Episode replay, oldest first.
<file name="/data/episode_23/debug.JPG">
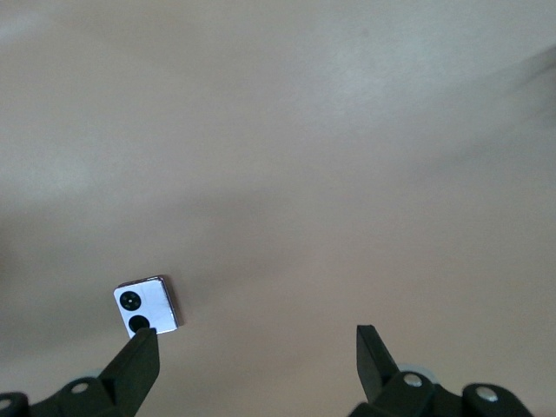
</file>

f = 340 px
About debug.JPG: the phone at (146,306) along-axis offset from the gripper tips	31.6 centimetres.
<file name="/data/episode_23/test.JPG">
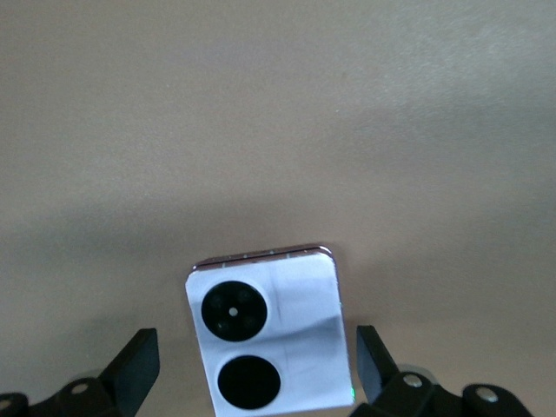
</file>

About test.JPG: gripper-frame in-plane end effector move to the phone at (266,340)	0.4 centimetres right and 0.3 centimetres down.
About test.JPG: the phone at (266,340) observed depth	16.2 centimetres.
